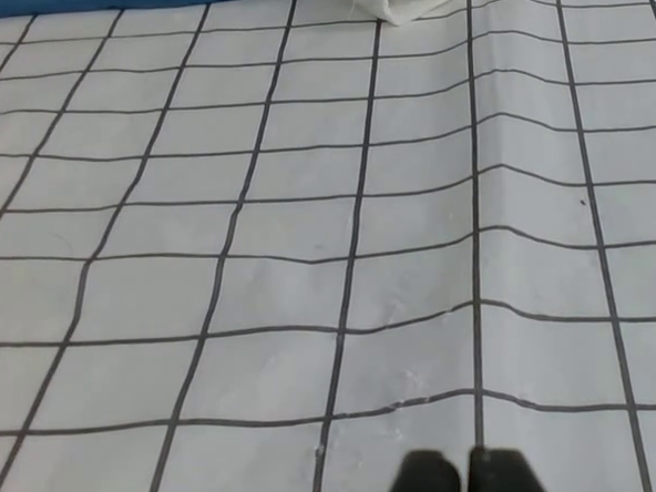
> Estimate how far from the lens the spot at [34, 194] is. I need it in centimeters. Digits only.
43.5
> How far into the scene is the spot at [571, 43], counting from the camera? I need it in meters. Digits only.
0.482
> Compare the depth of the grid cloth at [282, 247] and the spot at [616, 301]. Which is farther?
grid cloth at [282, 247]
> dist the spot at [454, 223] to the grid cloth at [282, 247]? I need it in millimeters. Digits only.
66
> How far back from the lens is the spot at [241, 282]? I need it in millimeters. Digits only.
370
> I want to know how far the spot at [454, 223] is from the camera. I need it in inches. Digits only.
14.7
